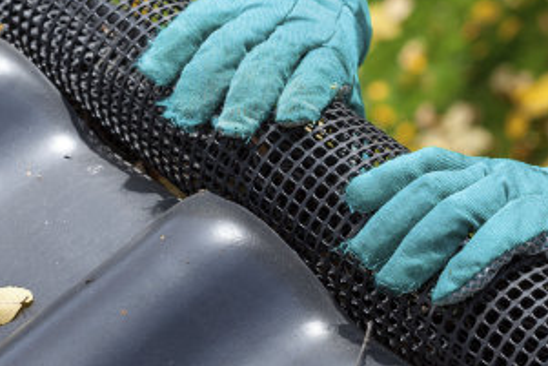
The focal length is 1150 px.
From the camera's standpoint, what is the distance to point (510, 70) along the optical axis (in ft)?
12.5

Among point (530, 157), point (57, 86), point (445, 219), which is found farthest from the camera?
point (530, 157)

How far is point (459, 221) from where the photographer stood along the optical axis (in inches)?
54.3

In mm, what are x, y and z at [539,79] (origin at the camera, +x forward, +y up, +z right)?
(3782, 347, 887)

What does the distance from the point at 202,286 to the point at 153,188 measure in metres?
0.25

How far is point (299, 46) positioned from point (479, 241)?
0.44m

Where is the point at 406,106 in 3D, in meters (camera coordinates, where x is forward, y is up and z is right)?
(3.78, 0.25, 0.44)

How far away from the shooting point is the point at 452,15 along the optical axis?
12.7 feet

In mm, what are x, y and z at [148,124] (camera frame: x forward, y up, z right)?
(1595, 80, -171)

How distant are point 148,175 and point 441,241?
0.50 m

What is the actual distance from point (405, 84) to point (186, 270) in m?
2.56

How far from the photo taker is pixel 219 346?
1.34 metres

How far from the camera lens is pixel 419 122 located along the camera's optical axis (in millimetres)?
3764

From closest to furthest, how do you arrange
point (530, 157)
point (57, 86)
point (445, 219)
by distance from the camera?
point (445, 219) < point (57, 86) < point (530, 157)

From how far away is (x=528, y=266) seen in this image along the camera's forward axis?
1.35 meters

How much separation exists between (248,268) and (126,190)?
26 centimetres

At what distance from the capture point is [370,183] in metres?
1.40

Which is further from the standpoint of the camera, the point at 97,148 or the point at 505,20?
the point at 505,20

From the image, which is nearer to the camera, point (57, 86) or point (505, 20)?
point (57, 86)

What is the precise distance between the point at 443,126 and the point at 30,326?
2565 millimetres

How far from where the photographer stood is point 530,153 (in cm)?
372

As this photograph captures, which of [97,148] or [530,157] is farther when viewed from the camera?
[530,157]

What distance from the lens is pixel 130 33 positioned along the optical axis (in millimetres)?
1632
